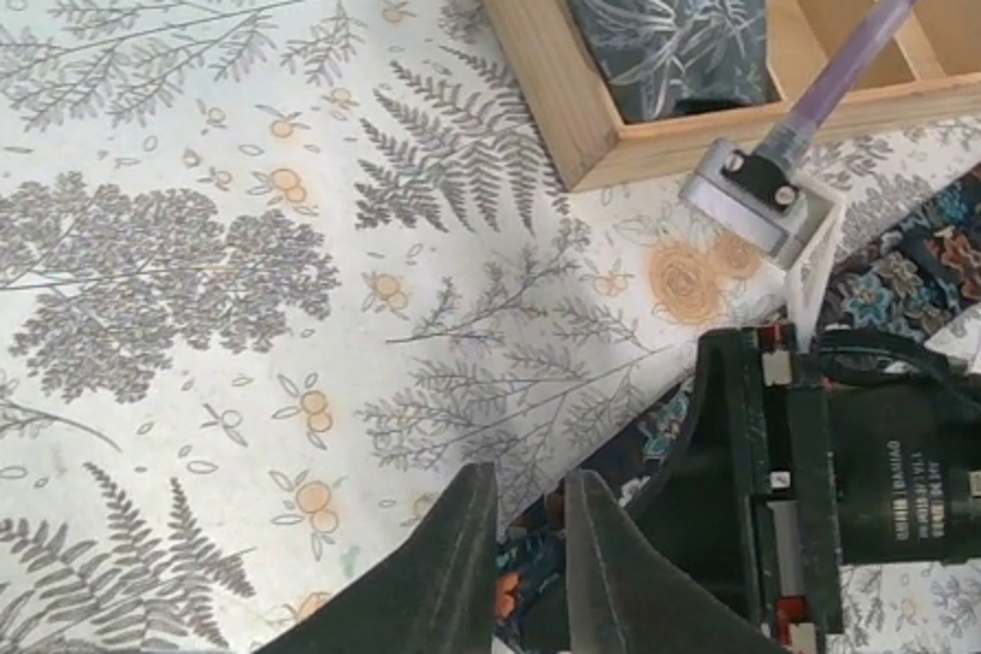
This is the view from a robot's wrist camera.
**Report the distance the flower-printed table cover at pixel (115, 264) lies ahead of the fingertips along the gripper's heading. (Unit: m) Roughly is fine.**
0.17 m.

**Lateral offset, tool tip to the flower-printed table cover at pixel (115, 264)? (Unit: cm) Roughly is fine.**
Left: 16 cm.

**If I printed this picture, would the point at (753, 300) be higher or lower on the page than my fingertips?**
Higher.

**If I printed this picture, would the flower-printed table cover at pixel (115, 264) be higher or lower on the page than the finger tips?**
Higher.

